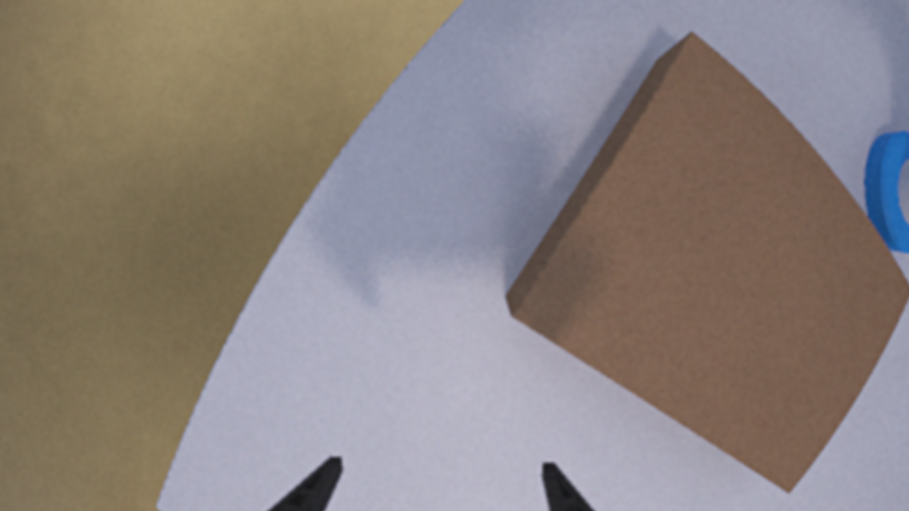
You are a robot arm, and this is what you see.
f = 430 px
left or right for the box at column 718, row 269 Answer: right
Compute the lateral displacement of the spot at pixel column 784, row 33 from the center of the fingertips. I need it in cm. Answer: right by 21.0
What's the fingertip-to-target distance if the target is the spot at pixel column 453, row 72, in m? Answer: 0.184
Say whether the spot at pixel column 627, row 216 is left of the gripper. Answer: nope
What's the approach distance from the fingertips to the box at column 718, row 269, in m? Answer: 0.050
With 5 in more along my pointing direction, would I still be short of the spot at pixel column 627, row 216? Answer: nope
